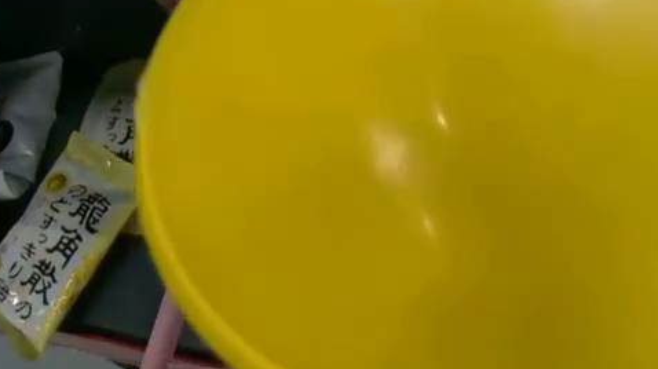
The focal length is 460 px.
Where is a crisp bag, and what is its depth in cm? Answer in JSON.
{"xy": [32, 280], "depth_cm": 41.9}
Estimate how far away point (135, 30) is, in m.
0.457
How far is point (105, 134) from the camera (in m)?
0.461
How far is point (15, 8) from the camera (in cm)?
47.4
